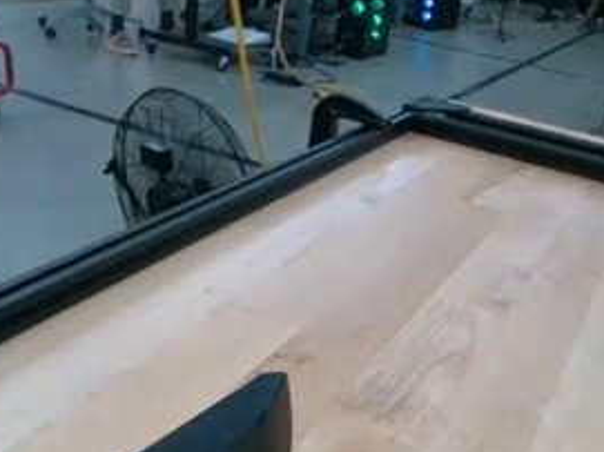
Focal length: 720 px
Distance of the spot at pixel column 371, row 36 from the lens?

about 4.42 m

is the spot at pixel column 88, row 61 behind the spot at pixel column 520, row 10 depth-wise
Return a boolean.

false

Checking: how far is the spot at pixel column 466, row 226 from my camera right now?

about 0.57 m

Estimate how far from the lens the spot at pixel column 504, row 179 is.

about 0.68 m

Tell me how far into the scene the spot at pixel column 112, row 188 sits, measured from the camera.

about 2.54 m

